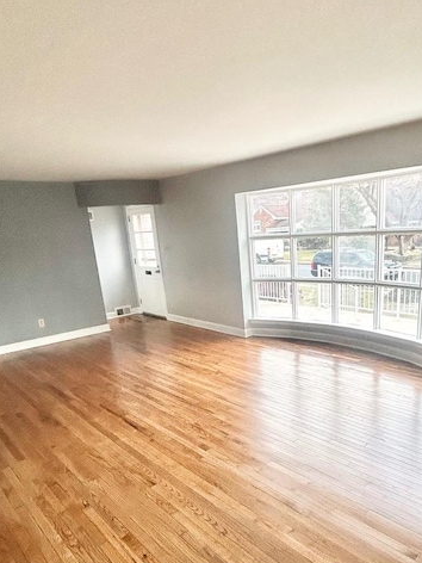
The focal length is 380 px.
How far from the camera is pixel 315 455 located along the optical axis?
2.42 m

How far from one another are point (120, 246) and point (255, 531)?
7.06 meters

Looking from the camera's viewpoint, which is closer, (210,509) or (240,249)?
(210,509)

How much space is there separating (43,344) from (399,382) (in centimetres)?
543

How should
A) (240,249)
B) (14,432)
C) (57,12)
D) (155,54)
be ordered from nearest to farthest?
(57,12)
(155,54)
(14,432)
(240,249)

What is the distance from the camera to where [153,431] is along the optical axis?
3059mm

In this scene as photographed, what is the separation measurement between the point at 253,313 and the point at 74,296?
121 inches

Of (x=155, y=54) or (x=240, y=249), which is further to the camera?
(x=240, y=249)

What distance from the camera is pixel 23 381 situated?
15.5ft

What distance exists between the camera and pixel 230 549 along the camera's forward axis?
1693mm

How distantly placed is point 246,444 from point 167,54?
2.43 metres

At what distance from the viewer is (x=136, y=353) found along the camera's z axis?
5466 mm

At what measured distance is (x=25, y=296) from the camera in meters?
6.36

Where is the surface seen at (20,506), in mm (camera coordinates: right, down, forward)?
(-1171, 1416, 2280)

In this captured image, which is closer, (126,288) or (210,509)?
(210,509)

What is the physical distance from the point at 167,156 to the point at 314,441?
3706 millimetres

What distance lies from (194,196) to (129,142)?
8.02ft

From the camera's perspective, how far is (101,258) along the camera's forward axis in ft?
26.3

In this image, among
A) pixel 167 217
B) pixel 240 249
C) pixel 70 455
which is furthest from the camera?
pixel 167 217

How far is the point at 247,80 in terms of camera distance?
8.27 feet

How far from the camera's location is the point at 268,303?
232 inches

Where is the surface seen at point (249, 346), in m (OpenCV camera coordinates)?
(0.59, 0.99, 5.33)

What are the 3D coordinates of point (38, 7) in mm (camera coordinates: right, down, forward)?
(-610, -972, 1738)
